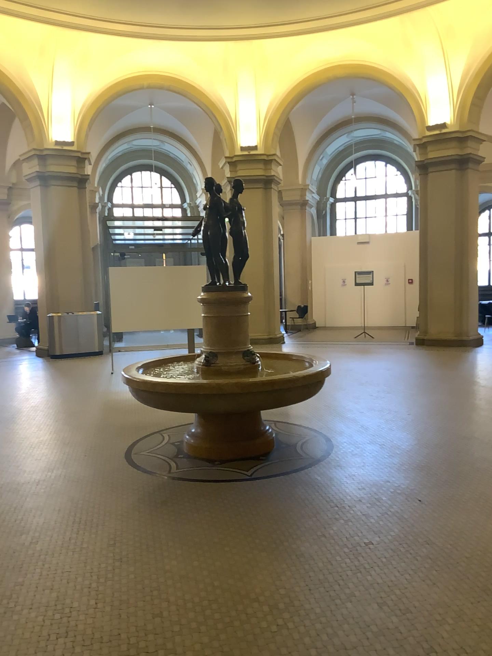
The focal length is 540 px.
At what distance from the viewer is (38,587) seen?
2.83 m

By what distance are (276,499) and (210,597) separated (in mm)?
1242

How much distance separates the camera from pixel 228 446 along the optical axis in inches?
191

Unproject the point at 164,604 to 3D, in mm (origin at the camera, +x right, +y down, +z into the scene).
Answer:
(-394, 1382, 2645)

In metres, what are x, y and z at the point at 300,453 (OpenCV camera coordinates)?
(0.49, 1.18, 4.84)

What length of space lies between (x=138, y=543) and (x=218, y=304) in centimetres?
228

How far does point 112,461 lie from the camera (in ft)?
15.6

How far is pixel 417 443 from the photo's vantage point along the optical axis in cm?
489

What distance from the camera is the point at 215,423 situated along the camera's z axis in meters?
4.89

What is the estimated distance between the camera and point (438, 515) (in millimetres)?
3531

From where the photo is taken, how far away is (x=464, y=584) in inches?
108

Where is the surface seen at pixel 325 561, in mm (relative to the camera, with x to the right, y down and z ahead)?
(444, 1326, 2998)

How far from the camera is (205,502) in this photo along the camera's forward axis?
3850 mm

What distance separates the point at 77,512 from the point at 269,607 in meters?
1.68

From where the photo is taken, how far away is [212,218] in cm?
492

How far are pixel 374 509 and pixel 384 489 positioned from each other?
1.21 ft
